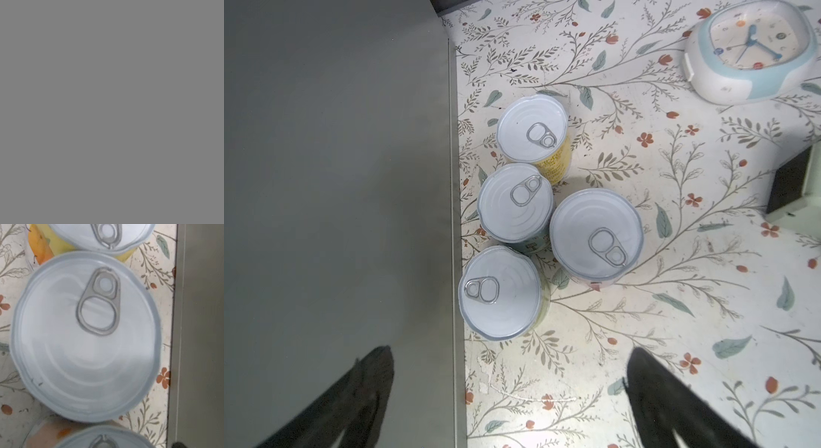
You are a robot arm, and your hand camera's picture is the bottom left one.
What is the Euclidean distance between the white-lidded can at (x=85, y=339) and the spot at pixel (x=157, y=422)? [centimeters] ~11.3 cm.
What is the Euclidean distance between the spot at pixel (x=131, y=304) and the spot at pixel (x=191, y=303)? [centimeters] ~9.2 cm.
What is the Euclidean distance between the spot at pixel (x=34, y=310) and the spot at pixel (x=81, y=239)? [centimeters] ~4.3 cm.
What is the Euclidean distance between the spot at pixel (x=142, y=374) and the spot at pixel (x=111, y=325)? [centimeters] ~2.7 cm.
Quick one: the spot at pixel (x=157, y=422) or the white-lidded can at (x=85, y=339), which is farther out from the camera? The spot at pixel (x=157, y=422).
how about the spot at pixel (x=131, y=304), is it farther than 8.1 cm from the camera Yes.
